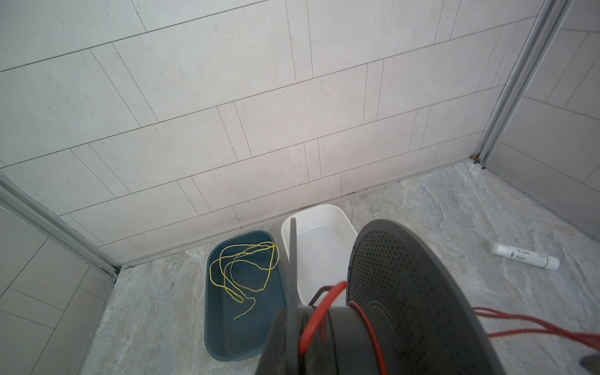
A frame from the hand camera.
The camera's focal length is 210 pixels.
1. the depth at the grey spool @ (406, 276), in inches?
The camera is 4.3 inches from the grey spool @ (406, 276).
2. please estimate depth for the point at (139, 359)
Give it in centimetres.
Close to 43.5 centimetres.
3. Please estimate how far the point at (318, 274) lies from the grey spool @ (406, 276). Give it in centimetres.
My estimate is 40.0 centimetres.
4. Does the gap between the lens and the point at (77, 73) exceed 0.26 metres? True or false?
True.
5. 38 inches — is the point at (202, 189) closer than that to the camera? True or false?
True.
